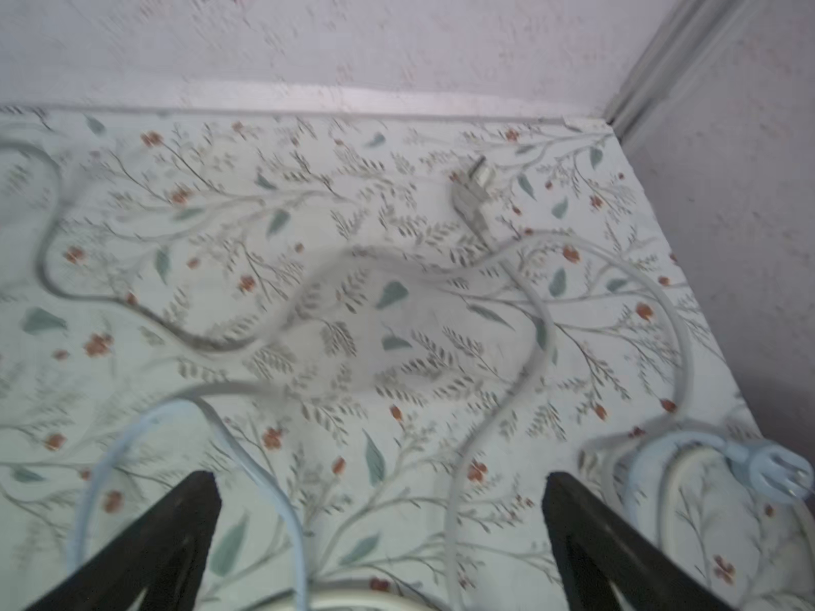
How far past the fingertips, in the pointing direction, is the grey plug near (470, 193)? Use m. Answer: 0.285 m
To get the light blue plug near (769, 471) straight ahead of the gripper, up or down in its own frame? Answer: Down
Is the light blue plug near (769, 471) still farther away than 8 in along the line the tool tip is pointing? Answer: No
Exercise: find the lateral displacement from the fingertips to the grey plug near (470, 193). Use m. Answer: 0.086 m right
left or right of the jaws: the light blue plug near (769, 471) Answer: Right
